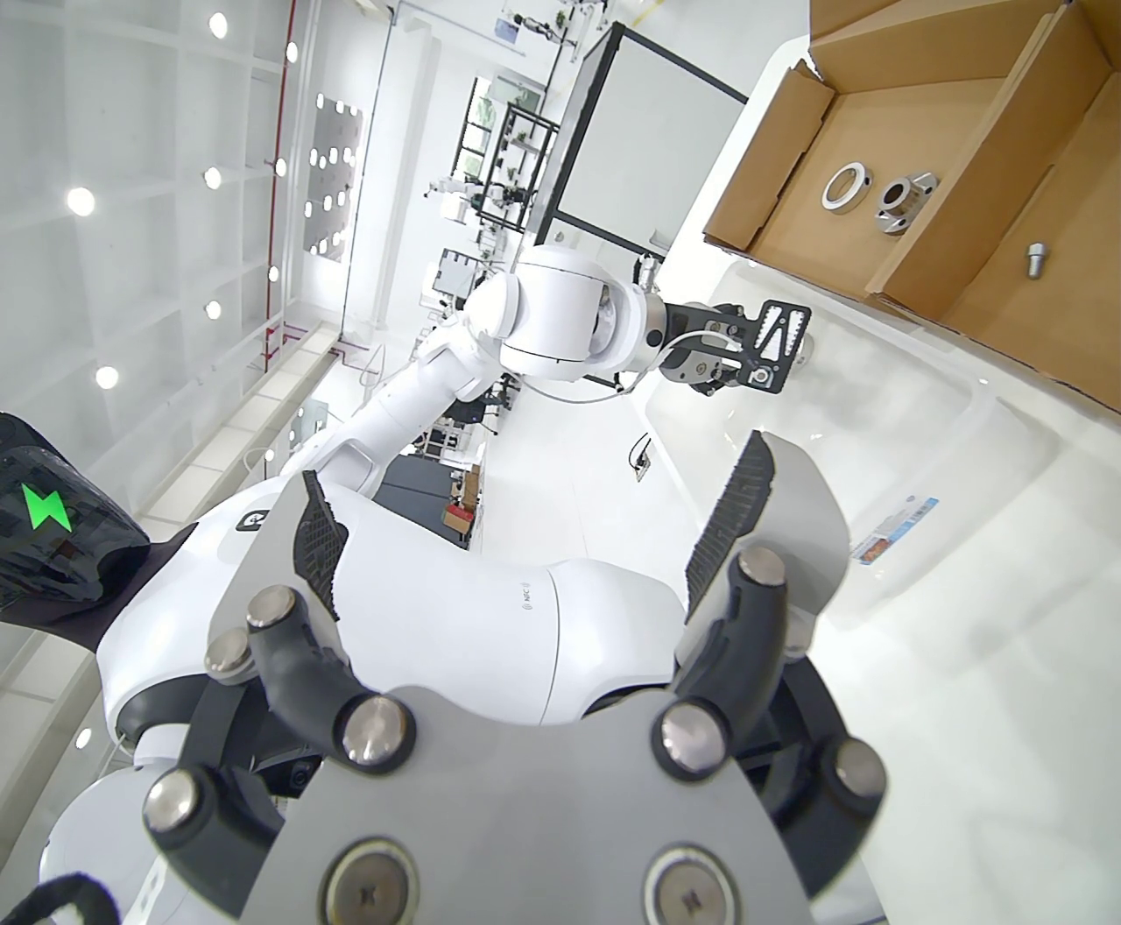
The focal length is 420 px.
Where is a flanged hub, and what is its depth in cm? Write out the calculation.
Location: (902, 202)
Edges: (881, 230), (920, 173)
Span in pixels = sqrt((920 - 881)**2 + (230 - 173)**2) = 69 px
Real span ~ 5.4 cm
Depth = focal length * real span / span in pixels = 420 * 5.4 / 69 = 32.9 cm
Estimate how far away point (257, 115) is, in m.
5.297
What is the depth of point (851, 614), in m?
0.317
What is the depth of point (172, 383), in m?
5.284
